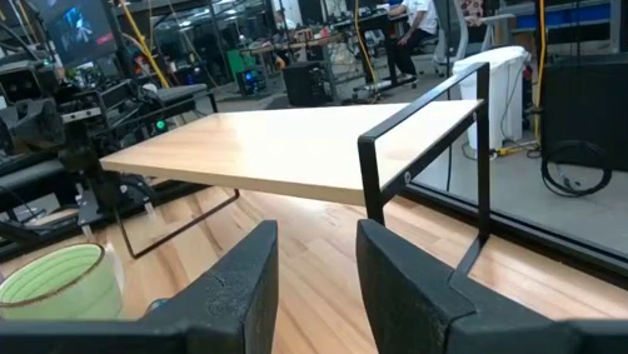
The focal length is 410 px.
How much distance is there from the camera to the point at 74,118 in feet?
1.717

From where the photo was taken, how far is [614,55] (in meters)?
2.102

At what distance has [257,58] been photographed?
5.150 m

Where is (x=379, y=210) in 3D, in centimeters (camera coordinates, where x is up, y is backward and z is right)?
(-2.1, -25.8, 4.1)

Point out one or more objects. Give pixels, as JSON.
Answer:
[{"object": "green mug", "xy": [61, 282]}]

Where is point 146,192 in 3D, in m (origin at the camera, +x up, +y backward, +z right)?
(-0.027, -0.716, -0.305)

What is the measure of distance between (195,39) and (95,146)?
4718 mm

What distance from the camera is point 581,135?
6.832 feet

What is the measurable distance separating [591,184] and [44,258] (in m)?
2.340

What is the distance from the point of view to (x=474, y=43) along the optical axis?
3320 millimetres

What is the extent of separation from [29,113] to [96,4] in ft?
2.075

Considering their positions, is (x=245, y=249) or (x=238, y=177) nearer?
(x=245, y=249)

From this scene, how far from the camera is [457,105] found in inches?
14.82

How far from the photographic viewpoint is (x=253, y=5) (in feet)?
16.317

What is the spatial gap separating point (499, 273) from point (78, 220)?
63.8cm

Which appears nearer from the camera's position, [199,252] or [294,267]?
[294,267]

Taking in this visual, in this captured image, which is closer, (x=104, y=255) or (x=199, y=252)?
(x=104, y=255)

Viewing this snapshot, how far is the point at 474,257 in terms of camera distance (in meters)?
0.405
